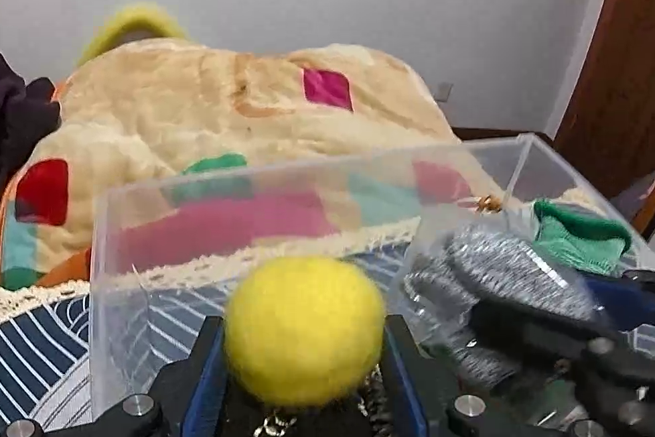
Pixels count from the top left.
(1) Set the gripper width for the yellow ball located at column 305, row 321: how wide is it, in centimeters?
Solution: 4.3
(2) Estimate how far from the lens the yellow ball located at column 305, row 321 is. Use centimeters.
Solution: 10.4
